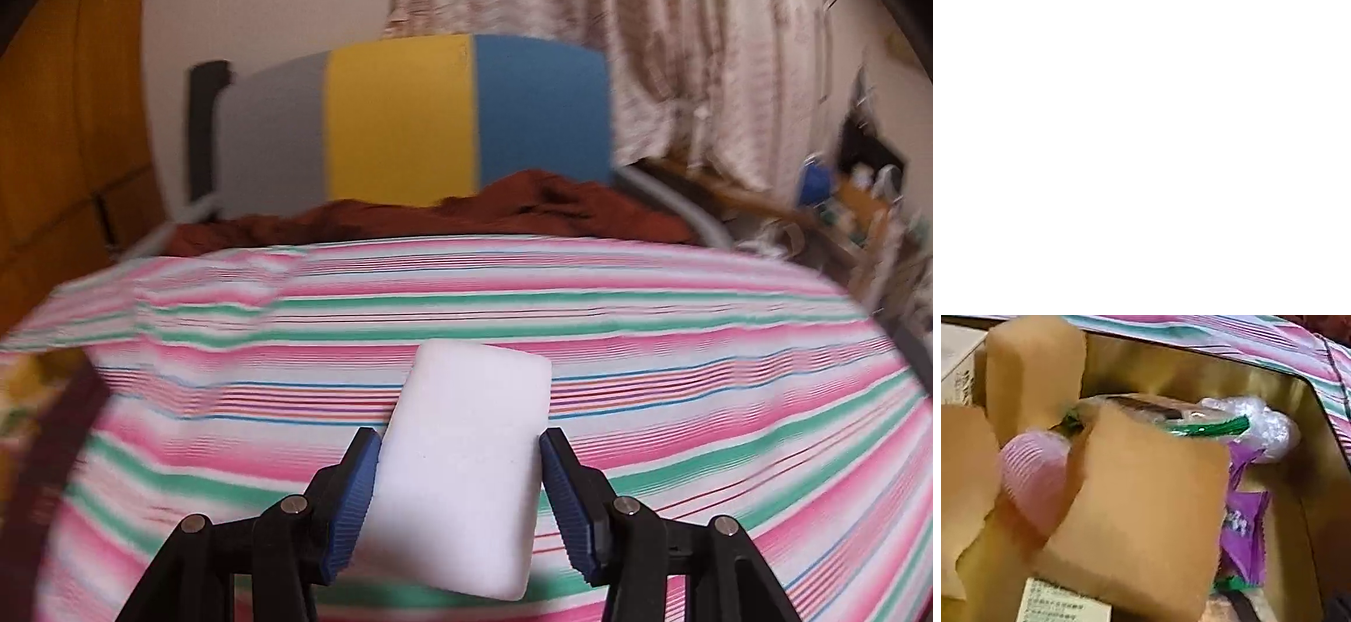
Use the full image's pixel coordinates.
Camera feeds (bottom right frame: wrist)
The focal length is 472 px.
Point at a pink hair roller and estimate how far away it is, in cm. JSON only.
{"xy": [1035, 477], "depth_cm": 21.2}
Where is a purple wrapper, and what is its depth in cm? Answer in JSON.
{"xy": [1242, 527], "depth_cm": 19.9}
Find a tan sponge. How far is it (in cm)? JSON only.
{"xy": [1139, 512], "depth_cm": 15.1}
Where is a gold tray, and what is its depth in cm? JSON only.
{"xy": [1321, 483], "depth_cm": 24.0}
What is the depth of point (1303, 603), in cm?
20.9
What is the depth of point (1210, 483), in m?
0.169
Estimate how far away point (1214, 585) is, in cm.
19.0
